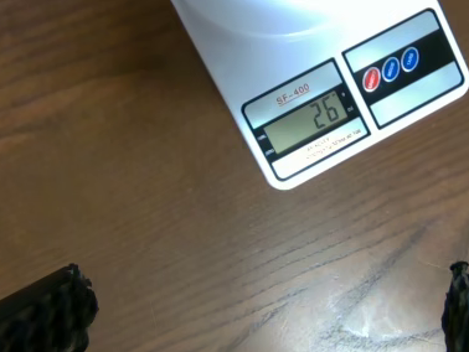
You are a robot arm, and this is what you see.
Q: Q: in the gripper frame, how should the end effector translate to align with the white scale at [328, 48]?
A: right: 35 mm, up: 20 mm
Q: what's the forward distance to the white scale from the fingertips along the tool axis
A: 188 mm
